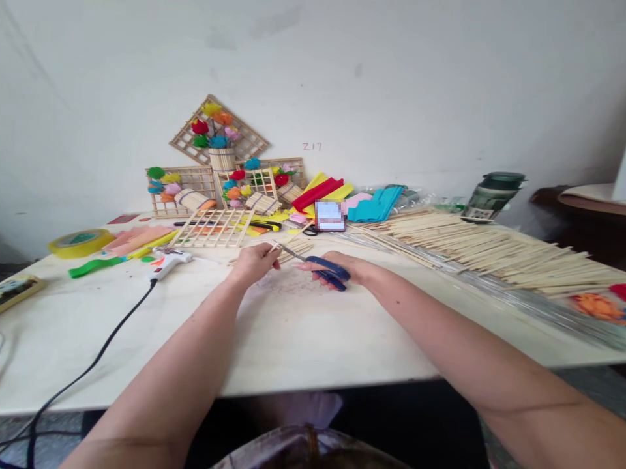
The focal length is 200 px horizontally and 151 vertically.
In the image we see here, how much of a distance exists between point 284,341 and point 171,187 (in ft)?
2.09

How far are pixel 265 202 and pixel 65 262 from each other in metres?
0.53

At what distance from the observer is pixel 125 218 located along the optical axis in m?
0.65

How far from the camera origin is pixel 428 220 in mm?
590

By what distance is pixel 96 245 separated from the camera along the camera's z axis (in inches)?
17.57

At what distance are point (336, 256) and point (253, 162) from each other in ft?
1.65

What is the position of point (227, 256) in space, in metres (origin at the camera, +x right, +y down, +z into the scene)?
(-0.201, 0.068, 0.460)

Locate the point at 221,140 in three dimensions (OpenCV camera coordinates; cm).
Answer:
(-26.6, -36.7, 56.1)

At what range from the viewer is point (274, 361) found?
9.78 inches

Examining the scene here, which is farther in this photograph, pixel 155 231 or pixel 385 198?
pixel 385 198

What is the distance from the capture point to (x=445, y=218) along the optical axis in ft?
1.99

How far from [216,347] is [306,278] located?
21.0 cm

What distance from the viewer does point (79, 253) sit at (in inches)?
16.86

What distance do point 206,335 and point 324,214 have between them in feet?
1.60

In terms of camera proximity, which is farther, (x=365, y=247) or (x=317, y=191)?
(x=317, y=191)

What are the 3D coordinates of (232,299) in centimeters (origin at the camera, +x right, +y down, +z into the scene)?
(-10.8, 11.7, 26.4)

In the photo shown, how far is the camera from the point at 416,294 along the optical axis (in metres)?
0.27

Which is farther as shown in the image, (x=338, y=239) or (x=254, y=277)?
(x=338, y=239)

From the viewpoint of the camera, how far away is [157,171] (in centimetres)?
57.4

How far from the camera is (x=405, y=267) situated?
453mm

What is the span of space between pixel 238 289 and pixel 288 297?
0.11 metres
